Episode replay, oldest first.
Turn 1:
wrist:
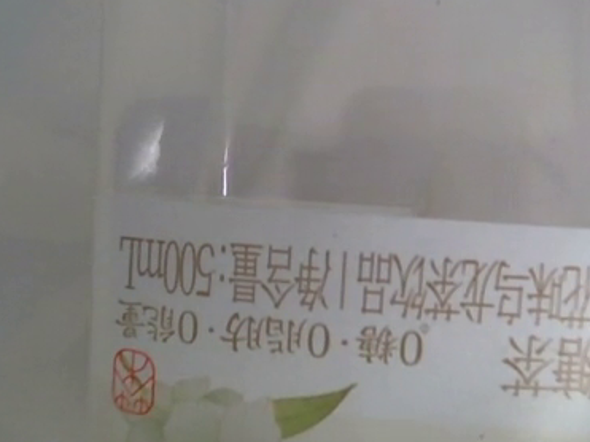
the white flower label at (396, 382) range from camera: 54 millimeters.
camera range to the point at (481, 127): 153 millimeters.
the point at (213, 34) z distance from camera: 166 millimeters.
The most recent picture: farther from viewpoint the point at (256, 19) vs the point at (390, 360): The point at (256, 19).
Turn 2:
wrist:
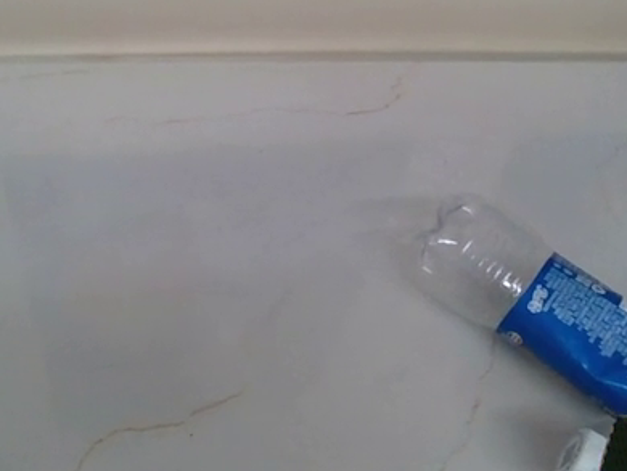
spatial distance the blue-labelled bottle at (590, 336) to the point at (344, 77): 279 millimeters.
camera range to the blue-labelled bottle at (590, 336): 314 millimeters.
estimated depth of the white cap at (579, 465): 275 millimeters.
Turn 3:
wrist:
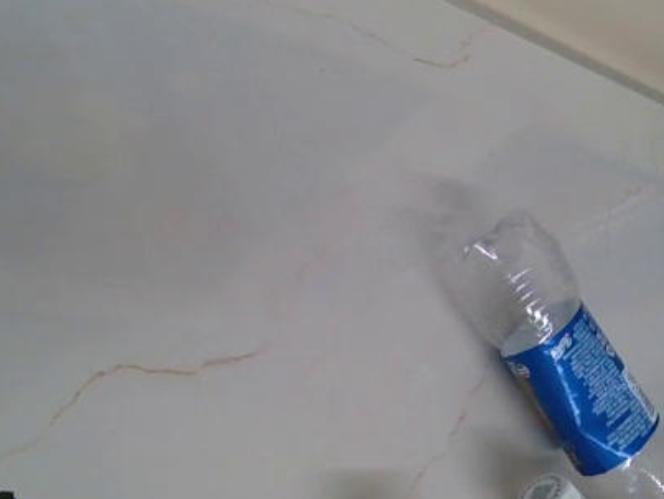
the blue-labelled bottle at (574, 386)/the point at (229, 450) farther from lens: The blue-labelled bottle at (574, 386).
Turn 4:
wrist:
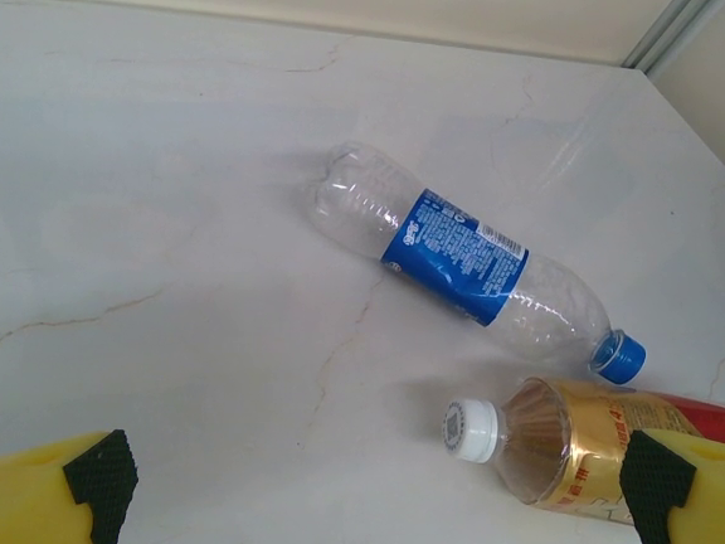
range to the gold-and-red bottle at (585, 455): 226 millimeters.
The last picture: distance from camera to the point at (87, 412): 230 millimeters.
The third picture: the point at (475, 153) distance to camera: 429 millimeters.
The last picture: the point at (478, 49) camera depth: 593 millimeters.
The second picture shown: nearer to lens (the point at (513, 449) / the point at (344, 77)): The point at (513, 449).
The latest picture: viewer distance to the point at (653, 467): 82 millimeters.
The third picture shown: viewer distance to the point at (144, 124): 302 millimeters.
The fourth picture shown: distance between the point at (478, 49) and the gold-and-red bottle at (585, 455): 511 millimeters.
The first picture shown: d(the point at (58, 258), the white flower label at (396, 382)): 132 millimeters.
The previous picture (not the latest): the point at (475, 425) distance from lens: 341 millimeters.
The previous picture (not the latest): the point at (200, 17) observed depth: 346 millimeters.
